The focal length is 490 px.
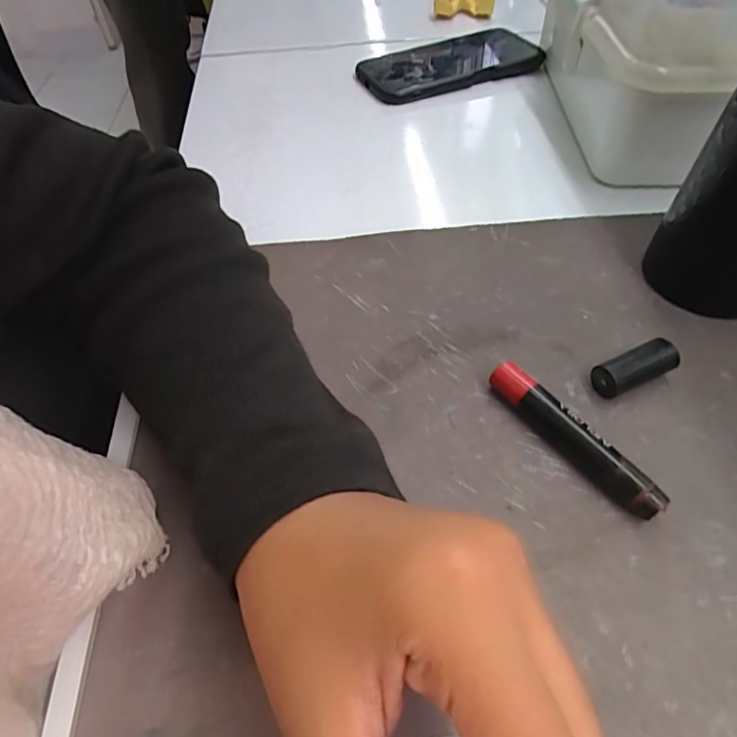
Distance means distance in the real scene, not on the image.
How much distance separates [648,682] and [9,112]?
0.34m

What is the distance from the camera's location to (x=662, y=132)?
31.8 centimetres

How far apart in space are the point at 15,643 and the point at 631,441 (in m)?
0.26

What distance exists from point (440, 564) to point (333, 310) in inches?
7.94

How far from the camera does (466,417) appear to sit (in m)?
0.24

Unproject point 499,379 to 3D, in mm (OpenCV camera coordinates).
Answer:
(64, 6, 238)

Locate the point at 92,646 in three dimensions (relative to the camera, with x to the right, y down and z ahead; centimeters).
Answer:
(-10.3, 10.4, 18.3)

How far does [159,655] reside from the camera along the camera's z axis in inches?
7.15

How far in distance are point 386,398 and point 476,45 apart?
18.82 inches

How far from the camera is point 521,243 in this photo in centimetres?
31.8

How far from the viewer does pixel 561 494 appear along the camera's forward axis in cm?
21.5

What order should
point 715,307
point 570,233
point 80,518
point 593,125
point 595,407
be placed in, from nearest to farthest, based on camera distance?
point 80,518 → point 595,407 → point 715,307 → point 570,233 → point 593,125

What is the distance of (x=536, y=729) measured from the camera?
0.09 m

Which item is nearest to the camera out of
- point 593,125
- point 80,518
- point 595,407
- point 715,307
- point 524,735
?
point 524,735

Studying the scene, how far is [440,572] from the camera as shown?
103 mm

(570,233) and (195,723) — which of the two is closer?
(195,723)

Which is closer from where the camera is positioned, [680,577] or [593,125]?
[680,577]

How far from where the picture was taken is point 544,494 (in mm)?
214

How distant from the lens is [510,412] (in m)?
0.24

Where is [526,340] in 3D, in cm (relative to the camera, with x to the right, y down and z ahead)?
(8.8, -1.5, 27.0)

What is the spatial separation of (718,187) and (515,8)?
698mm

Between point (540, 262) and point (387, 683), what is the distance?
10.42 inches

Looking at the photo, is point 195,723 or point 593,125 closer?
point 195,723
